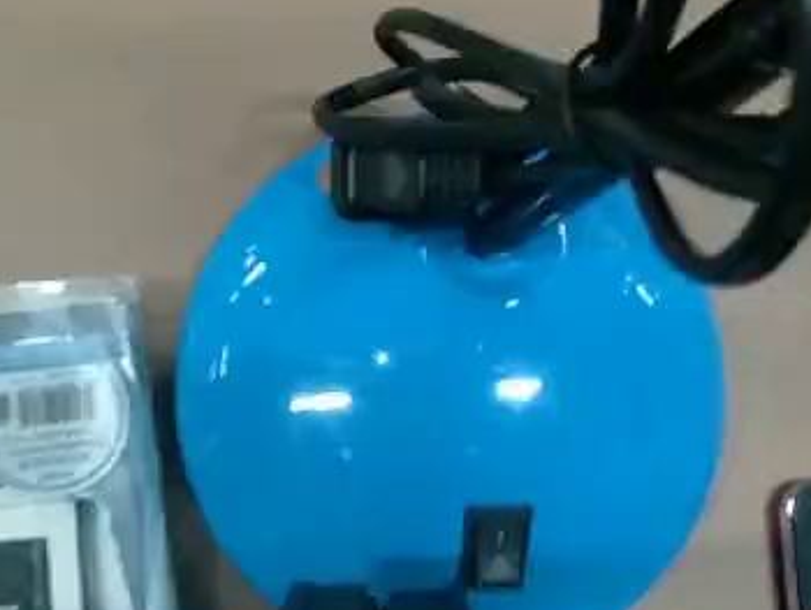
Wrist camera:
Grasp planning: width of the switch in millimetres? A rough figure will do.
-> 14 millimeters.
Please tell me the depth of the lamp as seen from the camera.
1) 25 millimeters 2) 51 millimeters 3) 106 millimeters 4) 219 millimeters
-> 4
